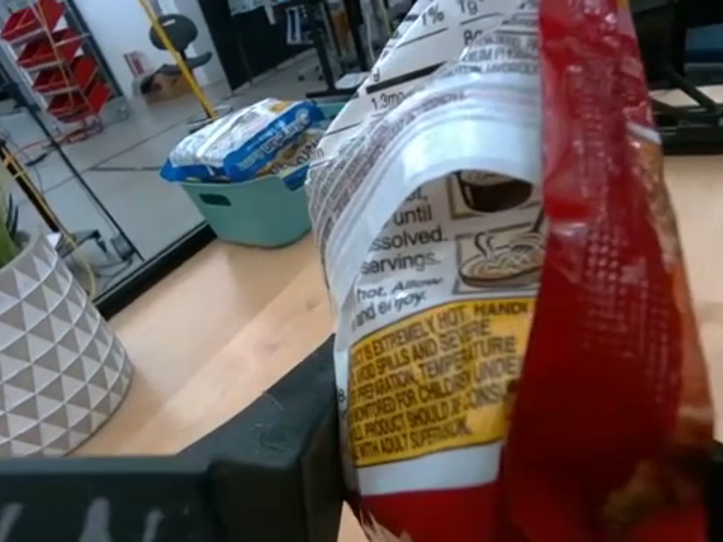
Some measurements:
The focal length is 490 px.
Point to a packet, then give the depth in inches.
(497,271), 2.7 inches

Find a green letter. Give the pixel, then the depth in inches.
There isn't a green letter in this view.

